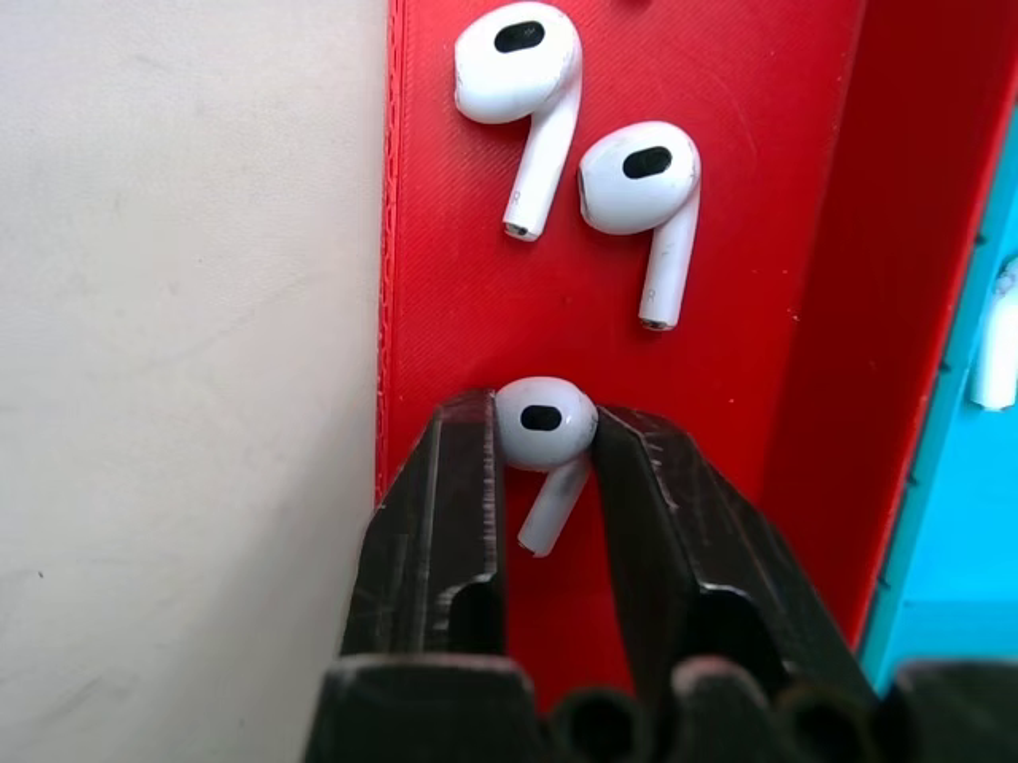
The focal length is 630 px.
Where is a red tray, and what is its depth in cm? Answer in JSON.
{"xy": [797, 361], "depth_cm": 10.2}
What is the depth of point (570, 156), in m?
0.093
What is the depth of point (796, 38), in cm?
9.2
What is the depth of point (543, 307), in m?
0.099
